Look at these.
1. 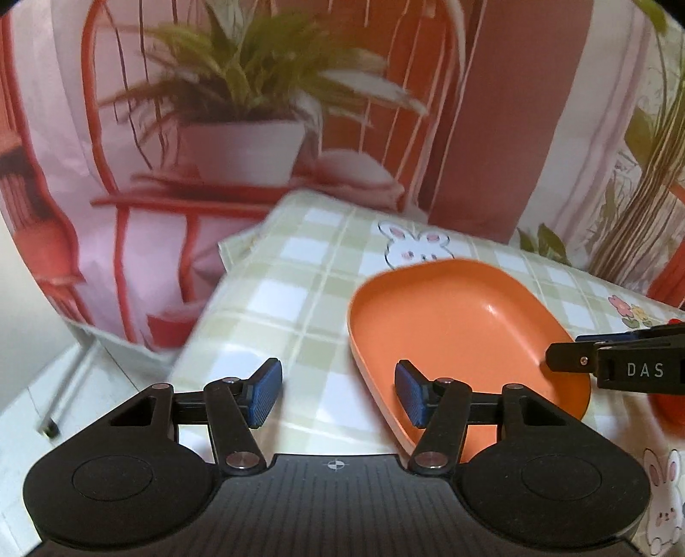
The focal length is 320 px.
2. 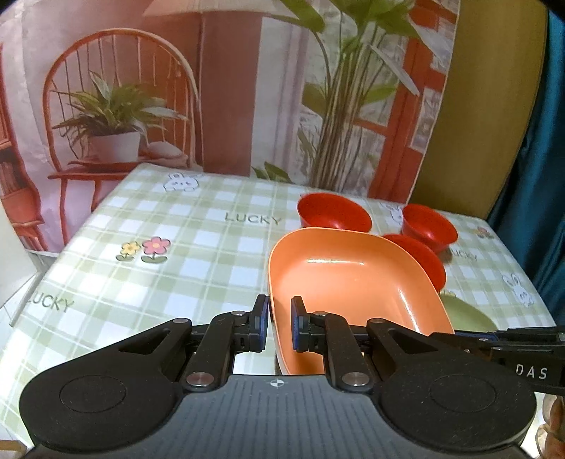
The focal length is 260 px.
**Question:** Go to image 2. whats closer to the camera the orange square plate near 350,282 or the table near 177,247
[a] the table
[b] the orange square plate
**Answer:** [b] the orange square plate

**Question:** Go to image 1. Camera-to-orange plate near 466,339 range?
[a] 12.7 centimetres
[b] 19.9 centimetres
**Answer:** [b] 19.9 centimetres

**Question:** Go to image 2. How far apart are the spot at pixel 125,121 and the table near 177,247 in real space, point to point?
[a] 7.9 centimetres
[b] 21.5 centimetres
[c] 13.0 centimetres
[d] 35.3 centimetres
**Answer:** [d] 35.3 centimetres

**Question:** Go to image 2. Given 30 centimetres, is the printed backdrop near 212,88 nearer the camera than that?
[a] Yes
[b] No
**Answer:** [b] No

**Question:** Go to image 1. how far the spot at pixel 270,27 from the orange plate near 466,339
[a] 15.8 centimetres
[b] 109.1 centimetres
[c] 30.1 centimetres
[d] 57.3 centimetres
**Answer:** [c] 30.1 centimetres

